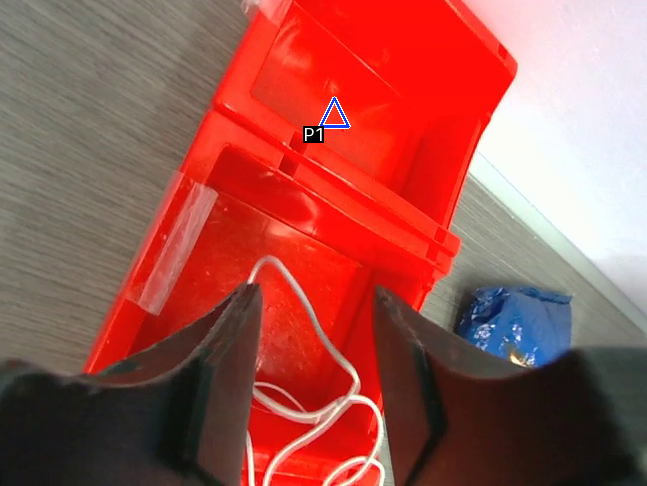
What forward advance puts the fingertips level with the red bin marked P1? 14.6 centimeters.
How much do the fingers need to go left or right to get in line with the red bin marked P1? Right: 1.1 centimeters.
